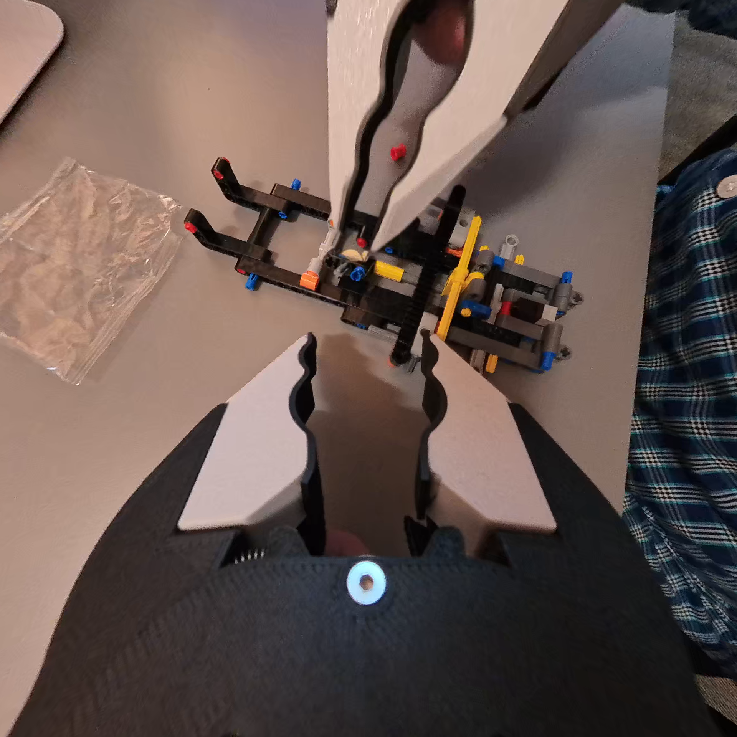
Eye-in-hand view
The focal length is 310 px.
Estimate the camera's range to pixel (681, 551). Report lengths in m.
0.198m
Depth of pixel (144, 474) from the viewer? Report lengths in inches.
5.7in
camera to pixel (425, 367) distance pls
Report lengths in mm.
122mm
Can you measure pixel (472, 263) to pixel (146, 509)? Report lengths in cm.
17.7cm
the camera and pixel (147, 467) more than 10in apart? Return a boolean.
False
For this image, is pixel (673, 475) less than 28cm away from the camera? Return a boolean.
True
